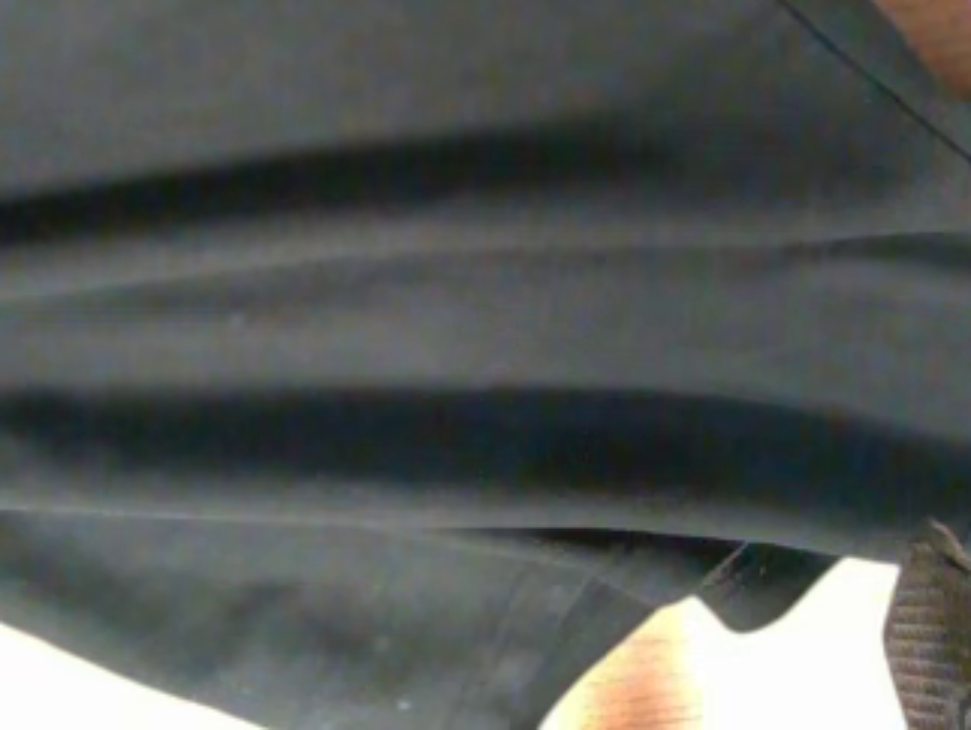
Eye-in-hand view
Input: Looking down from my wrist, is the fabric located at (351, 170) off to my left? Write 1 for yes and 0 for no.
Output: 1
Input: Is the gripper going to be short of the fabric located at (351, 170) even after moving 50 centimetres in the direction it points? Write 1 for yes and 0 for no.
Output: 0
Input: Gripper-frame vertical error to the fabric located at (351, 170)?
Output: down: 2.0 centimetres
